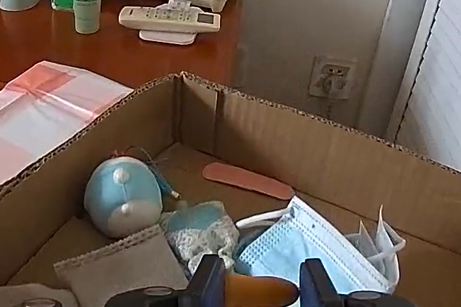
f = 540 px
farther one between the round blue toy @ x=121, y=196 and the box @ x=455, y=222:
the box
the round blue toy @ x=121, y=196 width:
46 mm
